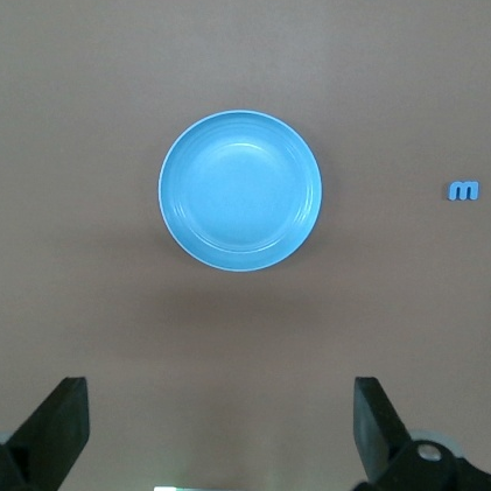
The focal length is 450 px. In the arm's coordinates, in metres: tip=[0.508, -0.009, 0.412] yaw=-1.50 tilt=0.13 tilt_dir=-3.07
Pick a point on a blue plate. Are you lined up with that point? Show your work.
Blue plate: at (240, 187)
Where the gripper would land: (242, 195)
Offset right in the picture: about -0.001 m
Offset up in the picture: about 0.010 m
Picture right, in the arm's axes = (cos(yaw), sin(yaw)) = (cos(-1.50), sin(-1.50)) = (0.071, -0.997)
Picture up, in the arm's axes = (-sin(yaw), cos(yaw)) = (0.997, 0.071)
Move = offset right * picture right + offset up * picture up = -0.001 * (0.071, -0.997) + 0.010 * (0.997, 0.071) = (0.010, 0.002) m
Target = tip + move = (0.508, -0.009) + (0.010, 0.002) = (0.518, -0.007) m
Length of the move = sqrt(0.010^2 + 0.002^2) = 0.010 m
Lined up (within 0.02 m)? 0.010 < 0.02, so yes
